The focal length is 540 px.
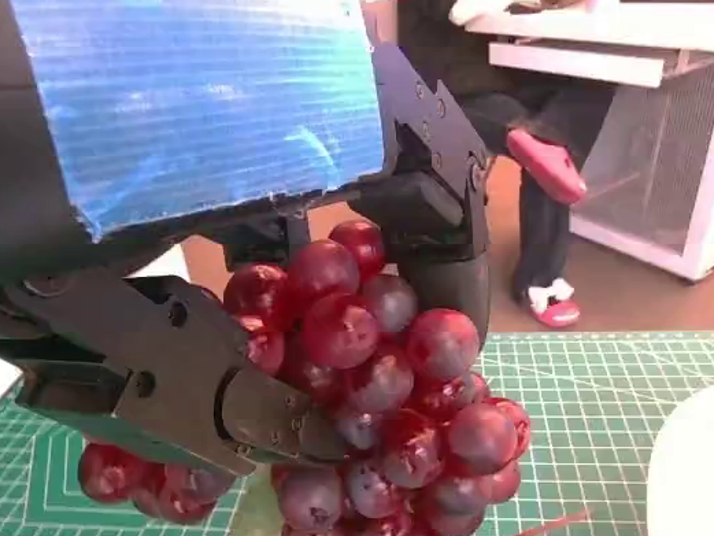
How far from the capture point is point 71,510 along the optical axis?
0.253 metres

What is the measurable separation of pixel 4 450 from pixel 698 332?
1.348 feet

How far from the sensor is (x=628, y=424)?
268mm

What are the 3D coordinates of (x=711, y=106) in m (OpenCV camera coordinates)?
(0.858, -0.392, 1.260)

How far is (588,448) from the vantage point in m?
0.257

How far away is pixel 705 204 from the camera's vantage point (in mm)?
1354

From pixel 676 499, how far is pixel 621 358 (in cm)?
15.6

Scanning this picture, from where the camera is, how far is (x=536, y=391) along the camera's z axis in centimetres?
29.5

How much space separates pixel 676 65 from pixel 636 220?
0.464 m

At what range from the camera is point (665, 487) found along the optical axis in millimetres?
166

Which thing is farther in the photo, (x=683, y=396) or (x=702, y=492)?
(x=683, y=396)

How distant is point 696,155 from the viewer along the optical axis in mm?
1326

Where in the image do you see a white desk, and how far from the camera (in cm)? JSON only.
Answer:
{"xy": [635, 29], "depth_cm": 122.0}

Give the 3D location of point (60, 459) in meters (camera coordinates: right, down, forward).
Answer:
(-0.154, 0.100, 0.282)

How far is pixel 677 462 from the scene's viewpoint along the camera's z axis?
0.179m

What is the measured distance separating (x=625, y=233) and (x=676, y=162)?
25.9 centimetres
